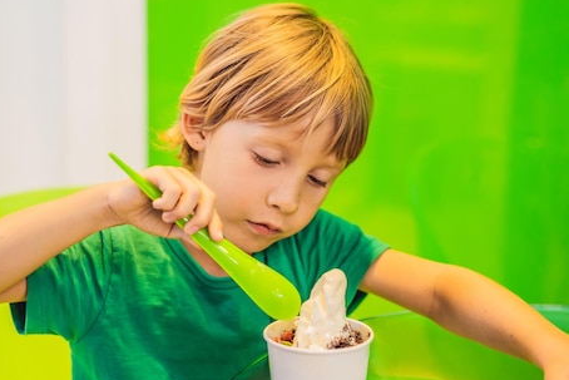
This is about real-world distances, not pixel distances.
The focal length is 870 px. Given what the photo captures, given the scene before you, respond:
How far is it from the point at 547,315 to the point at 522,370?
213 millimetres

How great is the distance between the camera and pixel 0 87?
158 cm

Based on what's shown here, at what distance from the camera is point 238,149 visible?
87cm

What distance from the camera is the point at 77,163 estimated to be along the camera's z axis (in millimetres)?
1533

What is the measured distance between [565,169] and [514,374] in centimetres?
78

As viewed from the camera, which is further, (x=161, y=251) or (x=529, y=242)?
(x=529, y=242)

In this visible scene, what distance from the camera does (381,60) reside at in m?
1.51

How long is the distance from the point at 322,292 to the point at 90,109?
0.87 metres

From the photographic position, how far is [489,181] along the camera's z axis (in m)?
1.55

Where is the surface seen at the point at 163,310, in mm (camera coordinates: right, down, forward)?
(-130, 130, 938)

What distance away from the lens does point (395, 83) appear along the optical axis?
1.51 m

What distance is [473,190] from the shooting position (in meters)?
1.55

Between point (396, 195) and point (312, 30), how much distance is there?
643 mm

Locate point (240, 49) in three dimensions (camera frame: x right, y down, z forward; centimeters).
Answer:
(-5, -15, 93)

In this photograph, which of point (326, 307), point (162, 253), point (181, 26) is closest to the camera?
point (326, 307)

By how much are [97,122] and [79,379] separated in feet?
2.15

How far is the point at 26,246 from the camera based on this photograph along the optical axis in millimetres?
758

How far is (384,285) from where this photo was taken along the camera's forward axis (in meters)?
1.02

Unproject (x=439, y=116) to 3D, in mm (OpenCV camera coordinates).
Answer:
(270, -129, 1525)

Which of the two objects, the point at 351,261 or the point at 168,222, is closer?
the point at 168,222

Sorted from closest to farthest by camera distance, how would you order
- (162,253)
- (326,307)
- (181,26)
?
(326,307) < (162,253) < (181,26)

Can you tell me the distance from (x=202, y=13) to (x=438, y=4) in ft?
1.31

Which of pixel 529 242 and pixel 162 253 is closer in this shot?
pixel 162 253
